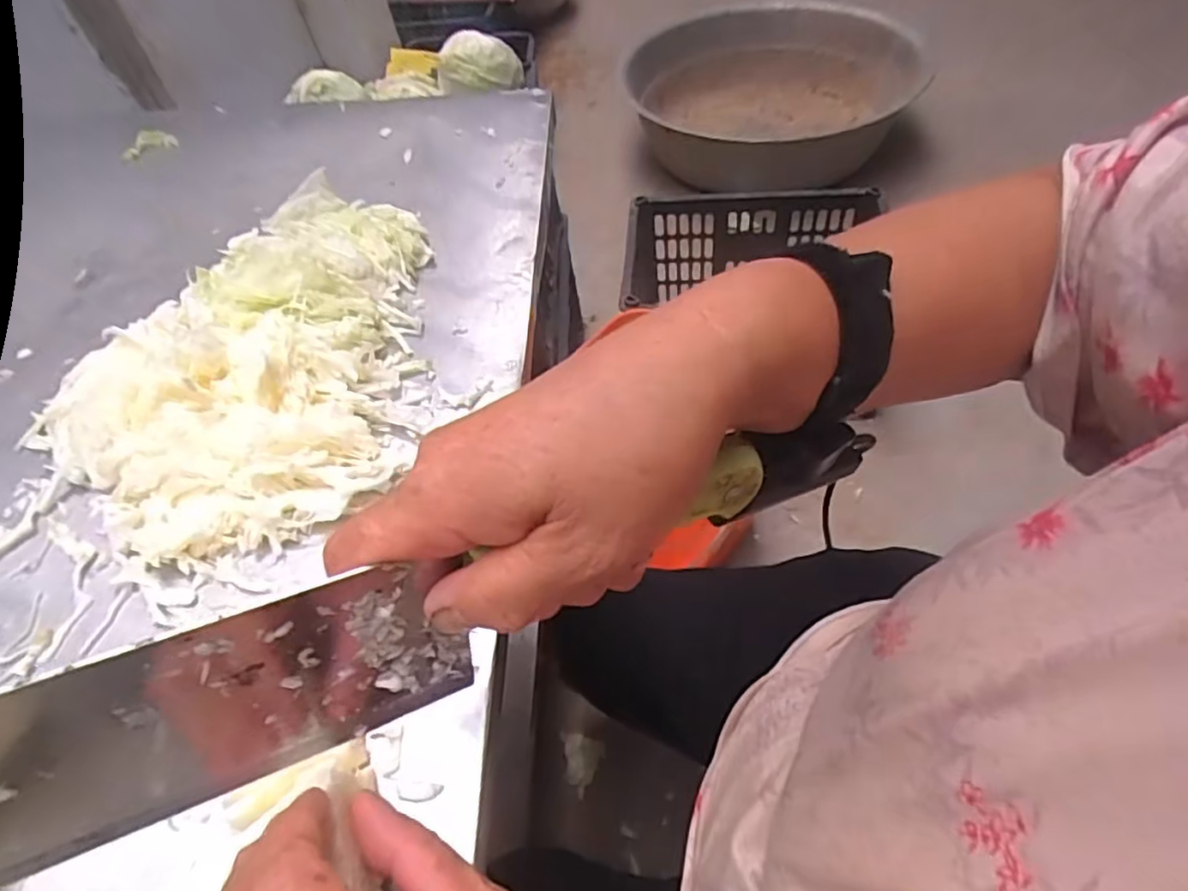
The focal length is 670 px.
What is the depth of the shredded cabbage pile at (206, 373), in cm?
38.0
